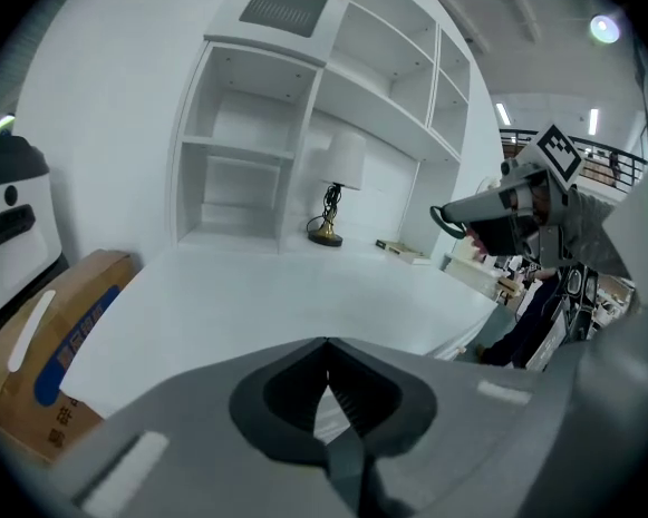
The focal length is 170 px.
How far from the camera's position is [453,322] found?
297 mm

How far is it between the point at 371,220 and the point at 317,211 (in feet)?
0.962

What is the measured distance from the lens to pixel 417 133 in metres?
0.480

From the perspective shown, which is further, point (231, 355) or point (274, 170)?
point (274, 170)

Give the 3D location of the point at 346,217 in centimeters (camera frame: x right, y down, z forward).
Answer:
(10.2, -18.8, 74.7)

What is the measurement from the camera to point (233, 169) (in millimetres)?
498

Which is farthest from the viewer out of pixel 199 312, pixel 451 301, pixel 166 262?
pixel 451 301

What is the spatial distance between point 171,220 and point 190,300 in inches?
9.10

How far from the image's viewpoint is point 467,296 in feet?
1.496

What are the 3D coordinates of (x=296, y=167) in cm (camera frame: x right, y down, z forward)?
(-6.6, -21.6, 36.4)

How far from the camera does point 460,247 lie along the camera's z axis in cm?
126.8

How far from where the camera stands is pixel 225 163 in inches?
18.83

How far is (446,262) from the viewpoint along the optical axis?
1.295 metres

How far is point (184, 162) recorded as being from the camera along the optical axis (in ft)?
0.918

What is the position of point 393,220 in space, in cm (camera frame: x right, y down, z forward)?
(37.5, -21.1, 86.1)

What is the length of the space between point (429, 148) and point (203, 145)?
0.800 metres

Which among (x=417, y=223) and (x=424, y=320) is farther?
(x=417, y=223)

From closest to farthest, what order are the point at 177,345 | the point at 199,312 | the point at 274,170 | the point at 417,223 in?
the point at 177,345, the point at 199,312, the point at 274,170, the point at 417,223

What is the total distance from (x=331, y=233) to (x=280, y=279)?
330 mm

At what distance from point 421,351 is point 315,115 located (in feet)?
2.503

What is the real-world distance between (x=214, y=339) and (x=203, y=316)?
42mm

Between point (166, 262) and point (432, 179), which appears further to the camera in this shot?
point (432, 179)

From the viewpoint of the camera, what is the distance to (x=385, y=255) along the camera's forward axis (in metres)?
0.673
